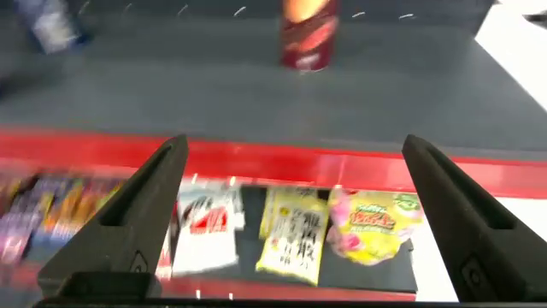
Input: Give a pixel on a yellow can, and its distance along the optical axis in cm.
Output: This image doesn't seem to have a yellow can in it.
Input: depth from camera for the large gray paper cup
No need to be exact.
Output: I don't see any large gray paper cup in this image.
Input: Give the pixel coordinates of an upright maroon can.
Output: (309, 38)
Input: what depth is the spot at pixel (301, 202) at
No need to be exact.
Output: approx. 69 cm
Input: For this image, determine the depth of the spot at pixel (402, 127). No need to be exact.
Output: approx. 29 cm
